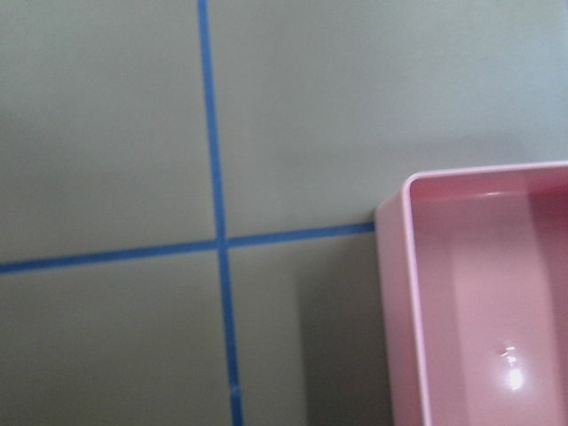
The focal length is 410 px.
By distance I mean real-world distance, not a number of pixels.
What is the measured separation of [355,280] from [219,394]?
0.164m

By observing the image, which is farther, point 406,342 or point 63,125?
point 63,125

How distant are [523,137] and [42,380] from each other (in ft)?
1.708

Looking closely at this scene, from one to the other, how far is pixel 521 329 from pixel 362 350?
159 mm

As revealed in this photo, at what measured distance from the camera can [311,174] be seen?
40.5 cm

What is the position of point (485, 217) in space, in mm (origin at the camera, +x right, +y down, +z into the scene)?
(201, 2, 412)

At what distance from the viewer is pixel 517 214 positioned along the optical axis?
0.416m

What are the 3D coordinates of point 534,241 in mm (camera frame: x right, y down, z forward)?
(252, 27, 414)

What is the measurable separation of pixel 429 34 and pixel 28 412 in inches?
20.83

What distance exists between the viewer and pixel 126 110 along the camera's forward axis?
1.298ft

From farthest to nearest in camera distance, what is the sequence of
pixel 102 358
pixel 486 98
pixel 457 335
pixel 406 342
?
pixel 486 98 → pixel 457 335 → pixel 102 358 → pixel 406 342

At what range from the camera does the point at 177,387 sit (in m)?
0.376

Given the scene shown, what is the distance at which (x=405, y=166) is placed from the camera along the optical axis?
1.358 ft

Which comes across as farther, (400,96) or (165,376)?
(400,96)

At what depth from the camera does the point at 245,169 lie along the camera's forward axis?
40.0cm

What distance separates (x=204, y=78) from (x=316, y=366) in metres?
0.298

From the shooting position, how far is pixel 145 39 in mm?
404

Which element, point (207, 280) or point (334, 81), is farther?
point (334, 81)

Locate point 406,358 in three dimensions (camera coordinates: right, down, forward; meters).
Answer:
(0.100, 0.117, 0.338)

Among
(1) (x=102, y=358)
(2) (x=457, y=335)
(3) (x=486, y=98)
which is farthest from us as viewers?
(3) (x=486, y=98)

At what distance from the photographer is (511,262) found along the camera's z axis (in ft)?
1.345

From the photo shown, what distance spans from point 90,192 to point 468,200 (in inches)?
14.38

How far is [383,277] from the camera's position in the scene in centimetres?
38.8
